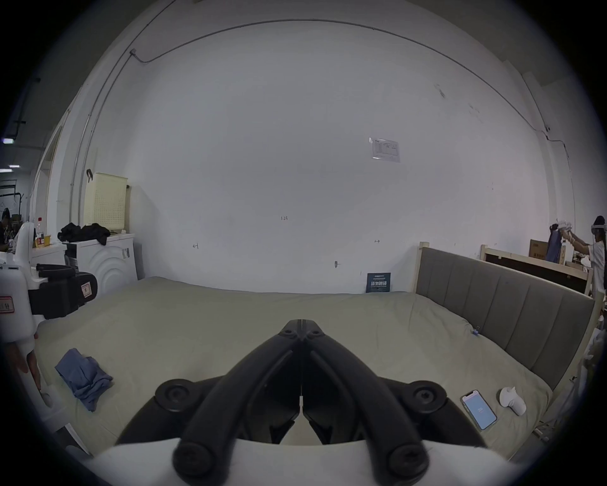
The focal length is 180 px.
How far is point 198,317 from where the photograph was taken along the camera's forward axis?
2.226 ft

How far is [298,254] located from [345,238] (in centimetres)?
31.2

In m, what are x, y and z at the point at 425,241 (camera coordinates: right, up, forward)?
(0.876, 0.013, 1.104)

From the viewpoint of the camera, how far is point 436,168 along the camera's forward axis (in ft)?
3.419

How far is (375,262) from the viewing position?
1122 mm

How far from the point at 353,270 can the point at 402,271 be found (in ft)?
1.209

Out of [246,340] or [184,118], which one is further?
[184,118]

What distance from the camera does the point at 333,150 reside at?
3.439 feet

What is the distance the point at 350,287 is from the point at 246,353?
0.810 m

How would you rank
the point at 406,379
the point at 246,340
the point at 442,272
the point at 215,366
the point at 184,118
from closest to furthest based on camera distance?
1. the point at 406,379
2. the point at 215,366
3. the point at 246,340
4. the point at 442,272
5. the point at 184,118

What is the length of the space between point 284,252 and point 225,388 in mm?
1077

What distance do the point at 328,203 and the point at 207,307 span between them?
0.906m

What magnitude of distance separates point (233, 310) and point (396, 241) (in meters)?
1.065

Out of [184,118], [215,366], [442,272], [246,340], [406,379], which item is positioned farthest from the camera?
[184,118]

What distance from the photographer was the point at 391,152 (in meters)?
1.041

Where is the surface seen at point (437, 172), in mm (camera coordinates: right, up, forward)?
(1013, 533, 1046)

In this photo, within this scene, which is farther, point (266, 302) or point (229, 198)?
point (229, 198)

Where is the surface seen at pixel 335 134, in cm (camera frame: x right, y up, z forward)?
(21.1, 71.9, 103.4)

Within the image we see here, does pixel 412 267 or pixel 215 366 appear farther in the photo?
pixel 412 267

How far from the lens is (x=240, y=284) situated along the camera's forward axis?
1.138 m

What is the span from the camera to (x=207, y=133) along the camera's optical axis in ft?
3.384

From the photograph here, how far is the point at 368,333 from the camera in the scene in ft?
2.056

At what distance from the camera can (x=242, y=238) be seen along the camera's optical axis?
43.71 inches
